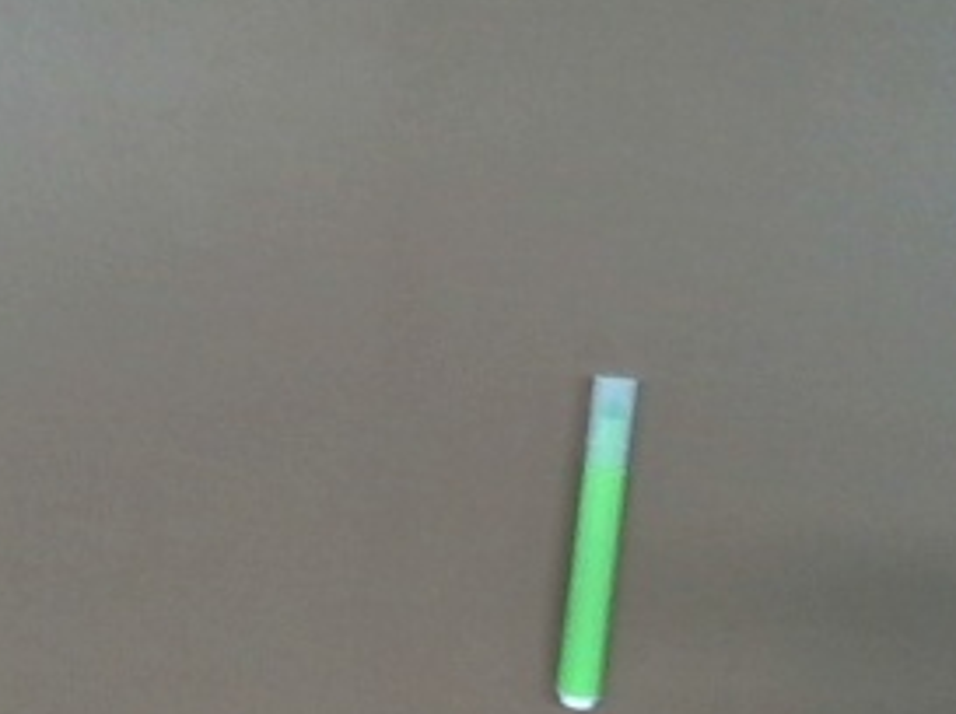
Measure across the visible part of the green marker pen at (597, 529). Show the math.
Actual size ~ 13.2 cm
Edges: (577, 709), (616, 375)
Size in the image = sqrt((616 - 577)**2 + (709 - 375)**2) = 336 px
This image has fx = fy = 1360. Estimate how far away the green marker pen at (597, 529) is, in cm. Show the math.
Depth = focal length * actual size / size in the image = 1360 * 13.2 / 336 = 53.4 cm
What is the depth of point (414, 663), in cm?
55.0
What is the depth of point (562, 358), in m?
0.517
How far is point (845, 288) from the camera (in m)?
0.503
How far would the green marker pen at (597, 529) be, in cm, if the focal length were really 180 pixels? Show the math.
Depth = focal length * actual size / size in the image = 180 * 13.2 / 336 = 7.1 cm
